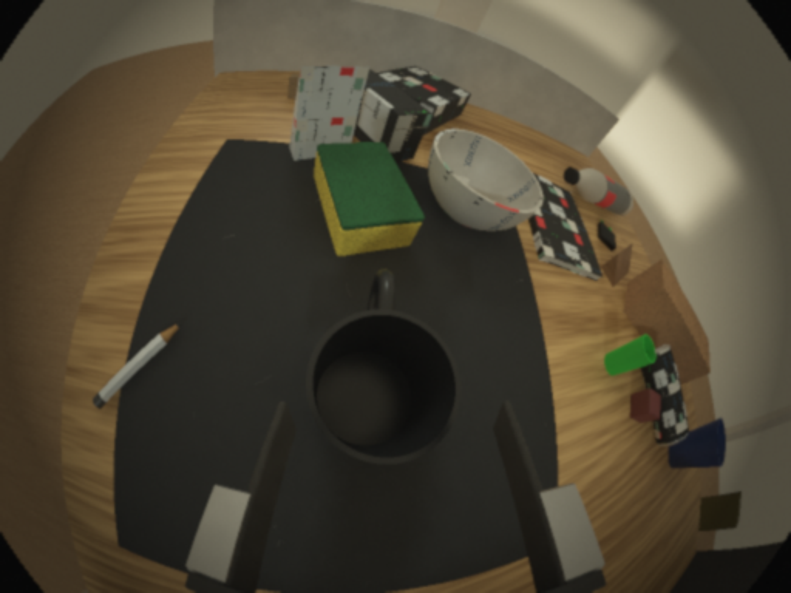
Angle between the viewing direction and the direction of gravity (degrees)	31
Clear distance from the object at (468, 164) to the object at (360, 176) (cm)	3.0
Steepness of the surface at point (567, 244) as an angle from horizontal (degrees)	0
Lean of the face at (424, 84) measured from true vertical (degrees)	90
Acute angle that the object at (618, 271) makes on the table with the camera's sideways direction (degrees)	28
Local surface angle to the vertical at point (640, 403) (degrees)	0
